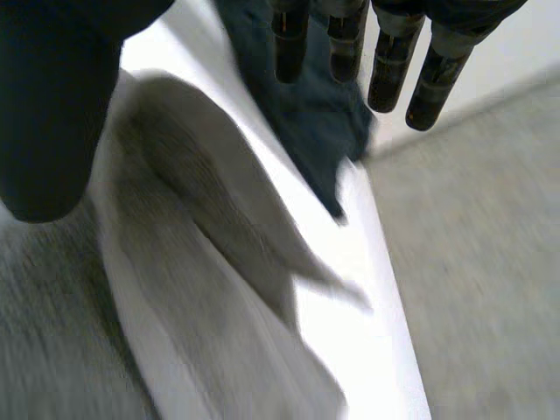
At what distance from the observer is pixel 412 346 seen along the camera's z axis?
2.084 feet

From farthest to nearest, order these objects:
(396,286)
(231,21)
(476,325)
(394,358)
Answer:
(396,286) → (476,325) → (394,358) → (231,21)

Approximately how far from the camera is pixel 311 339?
12.02 inches

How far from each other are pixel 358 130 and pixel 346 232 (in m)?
0.212

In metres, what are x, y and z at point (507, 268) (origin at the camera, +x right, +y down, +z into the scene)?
(0.415, 0.110, 0.616)

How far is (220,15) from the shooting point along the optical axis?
0.400m

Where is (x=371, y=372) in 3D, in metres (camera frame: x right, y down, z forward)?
(0.111, 0.194, 0.402)

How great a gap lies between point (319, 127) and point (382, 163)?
0.461 meters

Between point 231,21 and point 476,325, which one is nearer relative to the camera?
point 231,21

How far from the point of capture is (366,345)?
41.9 cm

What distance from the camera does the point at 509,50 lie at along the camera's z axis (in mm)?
747

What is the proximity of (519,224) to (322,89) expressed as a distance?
0.467 meters

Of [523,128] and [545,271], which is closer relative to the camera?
[545,271]

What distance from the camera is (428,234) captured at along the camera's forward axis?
73.3cm

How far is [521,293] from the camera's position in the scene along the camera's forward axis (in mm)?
584

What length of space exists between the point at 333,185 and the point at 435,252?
327mm

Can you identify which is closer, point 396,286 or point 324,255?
point 324,255

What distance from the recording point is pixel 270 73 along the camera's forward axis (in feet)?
1.367

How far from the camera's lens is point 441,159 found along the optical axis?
808mm

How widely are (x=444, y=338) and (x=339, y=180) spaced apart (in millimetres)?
348

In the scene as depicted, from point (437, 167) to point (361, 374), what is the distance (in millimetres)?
584

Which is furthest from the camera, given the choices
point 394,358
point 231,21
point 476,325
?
point 476,325

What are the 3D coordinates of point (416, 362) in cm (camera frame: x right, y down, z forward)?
(25.3, 28.2, 62.0)
